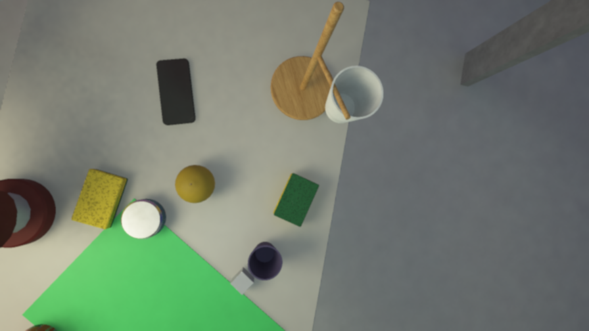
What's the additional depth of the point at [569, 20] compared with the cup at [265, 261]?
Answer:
about 0.379 m
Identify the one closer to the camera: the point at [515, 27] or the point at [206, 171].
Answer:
the point at [206, 171]
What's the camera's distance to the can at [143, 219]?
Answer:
about 0.661 m
